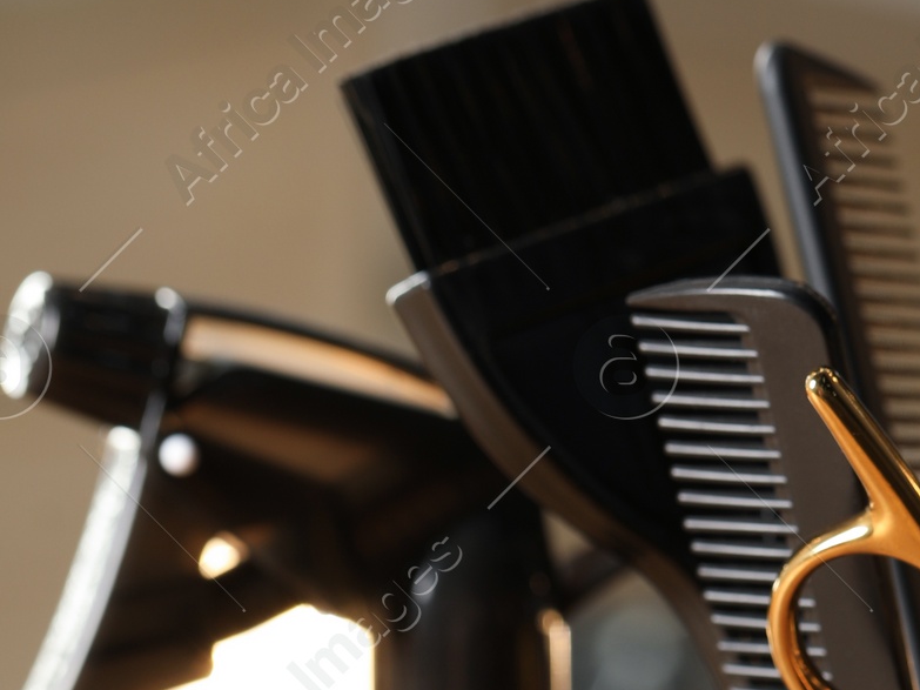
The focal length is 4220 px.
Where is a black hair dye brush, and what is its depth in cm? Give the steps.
Position in the image: (559, 250)
Endpoints: (514, 25), (711, 656)
Span in the image = √((711 − 514)² + (656 − 25)²) = 661 px
True span ≈ 8.8 cm
Distance = focal length × true span / span in the image = 4220 × 8.8 / 661 = 56.2 cm
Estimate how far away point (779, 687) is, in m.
0.544
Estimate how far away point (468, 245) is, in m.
0.560
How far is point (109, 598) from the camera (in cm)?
61.0
